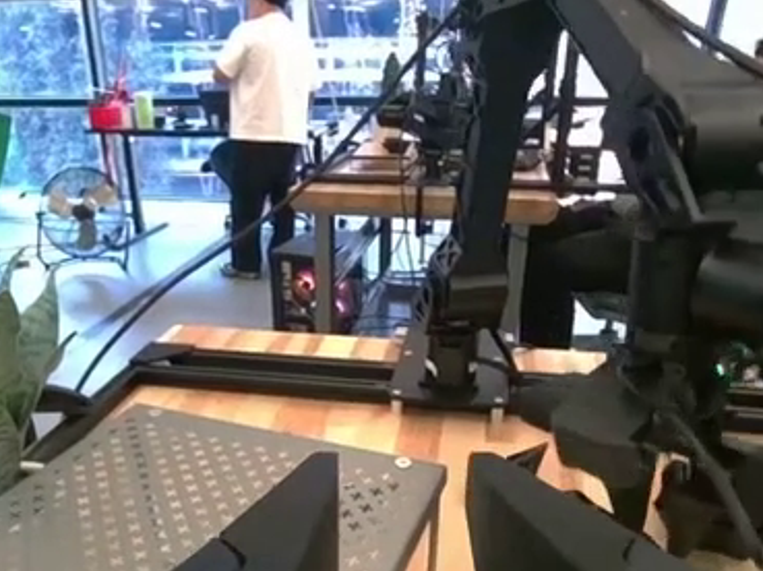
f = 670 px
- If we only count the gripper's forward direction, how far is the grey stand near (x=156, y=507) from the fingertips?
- Approximately 0.209 m.
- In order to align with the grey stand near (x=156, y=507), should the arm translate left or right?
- Left, I think.
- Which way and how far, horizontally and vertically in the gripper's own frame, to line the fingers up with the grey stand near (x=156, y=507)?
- It's 0.110 m left and 0.132 m down in the gripper's frame.
